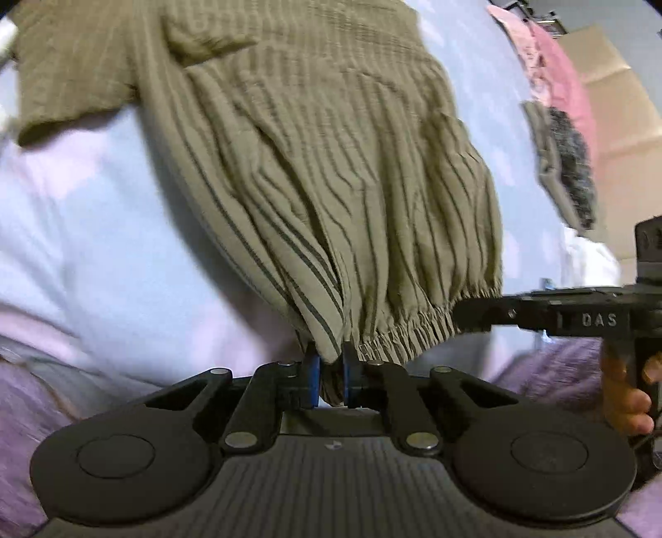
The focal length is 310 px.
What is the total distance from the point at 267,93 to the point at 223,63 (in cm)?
3.8

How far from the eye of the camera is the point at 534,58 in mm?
724

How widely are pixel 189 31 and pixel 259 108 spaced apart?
0.077m

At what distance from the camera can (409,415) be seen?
0.069m

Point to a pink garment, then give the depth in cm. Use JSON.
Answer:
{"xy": [554, 70], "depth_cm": 67.2}

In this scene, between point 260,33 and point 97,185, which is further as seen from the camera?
point 260,33

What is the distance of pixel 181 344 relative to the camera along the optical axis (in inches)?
5.77

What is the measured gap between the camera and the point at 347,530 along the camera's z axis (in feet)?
0.122

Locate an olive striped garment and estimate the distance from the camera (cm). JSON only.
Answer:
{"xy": [322, 165], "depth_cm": 16.4}

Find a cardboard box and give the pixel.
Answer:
(612, 82)

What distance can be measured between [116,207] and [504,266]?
0.392 meters

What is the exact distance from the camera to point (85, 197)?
4.85 inches

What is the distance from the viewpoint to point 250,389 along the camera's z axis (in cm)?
8.3

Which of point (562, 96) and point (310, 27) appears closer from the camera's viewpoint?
point (310, 27)

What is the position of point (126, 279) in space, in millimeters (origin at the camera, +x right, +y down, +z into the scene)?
(-109, 2, 135)

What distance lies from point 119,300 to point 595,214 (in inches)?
39.95

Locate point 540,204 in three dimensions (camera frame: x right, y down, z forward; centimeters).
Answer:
(39.0, -13.5, 48.2)

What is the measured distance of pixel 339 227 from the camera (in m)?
0.166

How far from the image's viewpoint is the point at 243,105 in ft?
0.485

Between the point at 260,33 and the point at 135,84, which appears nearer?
the point at 135,84

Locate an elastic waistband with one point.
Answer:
[396, 335]
